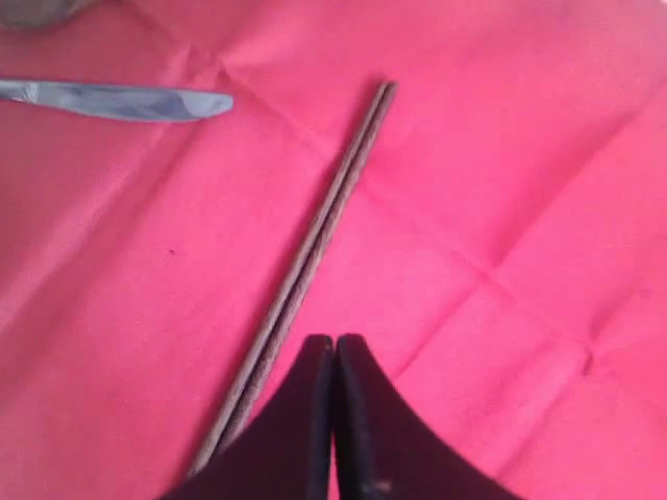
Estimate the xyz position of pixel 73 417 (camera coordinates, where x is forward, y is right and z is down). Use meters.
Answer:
(0.233, -0.116, 0.084)

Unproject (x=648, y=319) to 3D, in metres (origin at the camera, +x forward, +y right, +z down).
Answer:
(0.212, 0.130, 0.037)

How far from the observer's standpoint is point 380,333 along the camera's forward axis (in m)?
0.222

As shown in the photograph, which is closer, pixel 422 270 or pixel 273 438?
pixel 273 438

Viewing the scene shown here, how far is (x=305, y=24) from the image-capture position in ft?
0.805

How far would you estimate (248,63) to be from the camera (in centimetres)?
24.6

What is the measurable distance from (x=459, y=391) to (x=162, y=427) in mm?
130

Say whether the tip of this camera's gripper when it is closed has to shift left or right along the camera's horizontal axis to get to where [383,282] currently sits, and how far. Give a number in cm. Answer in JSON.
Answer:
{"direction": "right", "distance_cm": 2.3}

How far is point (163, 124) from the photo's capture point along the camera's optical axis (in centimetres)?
24.7

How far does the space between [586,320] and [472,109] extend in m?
0.102

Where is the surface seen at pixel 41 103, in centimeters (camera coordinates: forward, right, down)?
(25.7, -14.4, -6.3)

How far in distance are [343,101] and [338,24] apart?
0.038m

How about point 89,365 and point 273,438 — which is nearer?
point 273,438

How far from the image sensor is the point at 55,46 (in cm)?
26.1

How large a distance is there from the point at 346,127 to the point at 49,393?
18.2cm

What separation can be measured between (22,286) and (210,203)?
9.8 centimetres

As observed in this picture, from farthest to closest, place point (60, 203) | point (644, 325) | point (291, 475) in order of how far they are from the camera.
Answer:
point (60, 203), point (644, 325), point (291, 475)

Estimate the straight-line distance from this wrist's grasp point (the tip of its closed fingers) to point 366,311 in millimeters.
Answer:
105

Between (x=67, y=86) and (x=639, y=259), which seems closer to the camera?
(x=639, y=259)

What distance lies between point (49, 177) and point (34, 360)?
3.42 inches

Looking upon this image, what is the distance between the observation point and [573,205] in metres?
0.221

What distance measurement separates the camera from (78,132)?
253 millimetres

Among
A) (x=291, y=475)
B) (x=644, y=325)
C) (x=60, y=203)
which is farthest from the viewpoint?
(x=60, y=203)

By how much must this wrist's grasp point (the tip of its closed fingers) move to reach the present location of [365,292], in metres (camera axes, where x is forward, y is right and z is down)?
(0.105, 0.015, -0.005)

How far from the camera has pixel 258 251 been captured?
0.233 m

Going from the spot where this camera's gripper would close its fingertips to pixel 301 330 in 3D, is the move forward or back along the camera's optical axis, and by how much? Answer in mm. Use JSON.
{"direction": "forward", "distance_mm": 106}

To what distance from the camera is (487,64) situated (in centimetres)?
23.3
